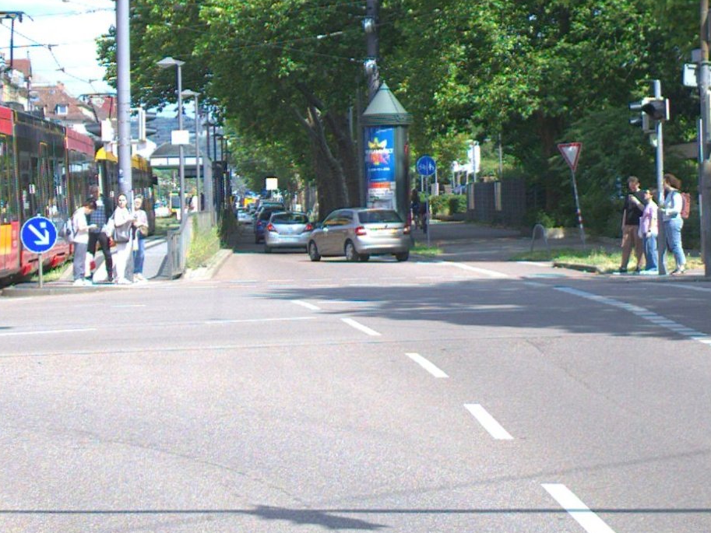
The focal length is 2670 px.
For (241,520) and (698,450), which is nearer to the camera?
(241,520)

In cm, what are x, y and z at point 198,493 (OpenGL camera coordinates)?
(-81, -116, -1373)

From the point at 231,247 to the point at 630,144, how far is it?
24.0 metres

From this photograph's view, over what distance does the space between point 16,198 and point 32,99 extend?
7.91 meters

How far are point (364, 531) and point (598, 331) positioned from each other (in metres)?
17.8

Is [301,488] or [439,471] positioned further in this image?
[439,471]

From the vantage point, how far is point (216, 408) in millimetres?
19889

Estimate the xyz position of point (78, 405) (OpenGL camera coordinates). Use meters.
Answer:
(-2.09, -1.04, -20.14)

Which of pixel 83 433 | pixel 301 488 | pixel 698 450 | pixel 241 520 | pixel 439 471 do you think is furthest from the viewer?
pixel 83 433

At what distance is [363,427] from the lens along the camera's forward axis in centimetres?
1819

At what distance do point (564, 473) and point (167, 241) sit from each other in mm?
35825

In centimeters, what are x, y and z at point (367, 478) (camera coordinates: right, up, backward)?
(7, -116, -1471)

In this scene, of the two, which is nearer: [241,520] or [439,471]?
[241,520]

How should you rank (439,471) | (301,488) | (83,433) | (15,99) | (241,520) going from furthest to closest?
(15,99)
(83,433)
(439,471)
(301,488)
(241,520)

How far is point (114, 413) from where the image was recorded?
19391mm

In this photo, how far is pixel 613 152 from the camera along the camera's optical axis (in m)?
78.9

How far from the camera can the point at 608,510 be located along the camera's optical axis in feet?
42.9

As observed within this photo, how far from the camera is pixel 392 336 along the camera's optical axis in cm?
2880

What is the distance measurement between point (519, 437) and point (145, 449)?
2507 millimetres

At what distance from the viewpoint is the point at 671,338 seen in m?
28.3

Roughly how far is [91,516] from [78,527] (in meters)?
0.42

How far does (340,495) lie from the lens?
44.9 feet

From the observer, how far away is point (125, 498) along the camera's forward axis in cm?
1351
